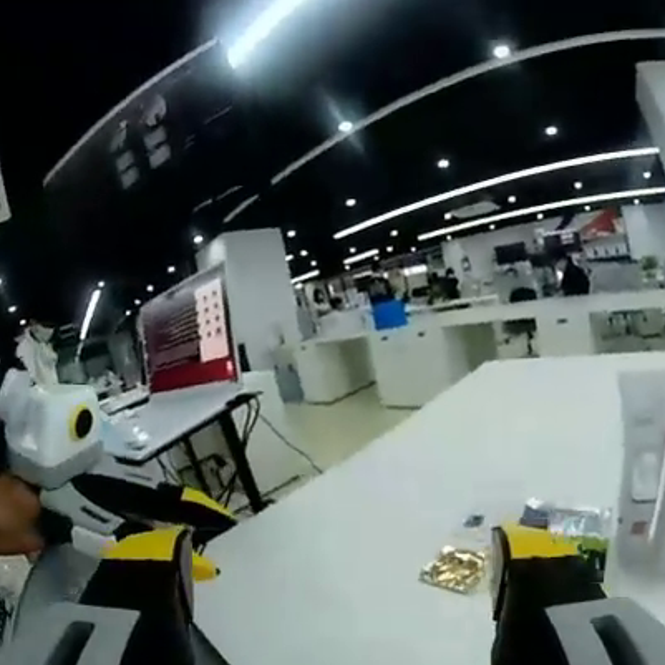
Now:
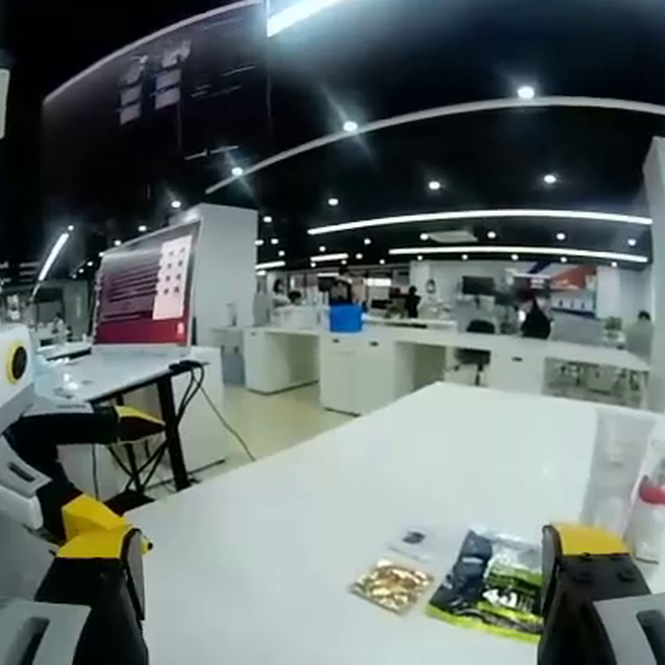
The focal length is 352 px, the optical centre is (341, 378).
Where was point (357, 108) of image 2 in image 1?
[347, 107]
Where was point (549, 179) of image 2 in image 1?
[551, 131]
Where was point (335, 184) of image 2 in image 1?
[347, 186]
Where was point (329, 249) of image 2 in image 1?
[359, 249]
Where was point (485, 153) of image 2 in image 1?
[482, 121]
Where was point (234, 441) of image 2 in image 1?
[301, 458]
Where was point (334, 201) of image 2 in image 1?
[351, 202]
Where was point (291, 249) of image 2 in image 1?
[321, 257]
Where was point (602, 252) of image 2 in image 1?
[622, 192]
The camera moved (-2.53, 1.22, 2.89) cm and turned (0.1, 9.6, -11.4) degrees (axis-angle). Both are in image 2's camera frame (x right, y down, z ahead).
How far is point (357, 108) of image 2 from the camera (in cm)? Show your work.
In image 1: (347, 107)
Lens distortion: too large to triangulate
Estimated depth ≈ 246.4 cm
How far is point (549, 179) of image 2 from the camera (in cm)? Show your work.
In image 1: (551, 131)
Lens distortion: too large to triangulate
Estimated depth ≈ 315.9 cm
